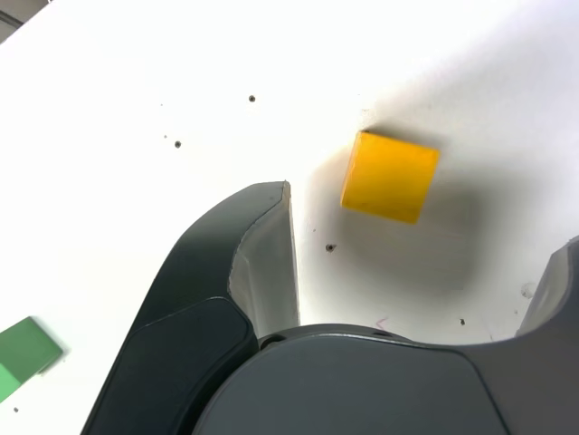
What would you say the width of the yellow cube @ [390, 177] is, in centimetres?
Roughly 4.3 centimetres.
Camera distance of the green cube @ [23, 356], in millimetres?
Its depth is about 266 millimetres.
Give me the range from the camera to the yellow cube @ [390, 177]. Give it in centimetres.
Estimated at 18.5 centimetres.
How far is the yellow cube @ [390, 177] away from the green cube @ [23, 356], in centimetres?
About 29.5 centimetres, straight-line.
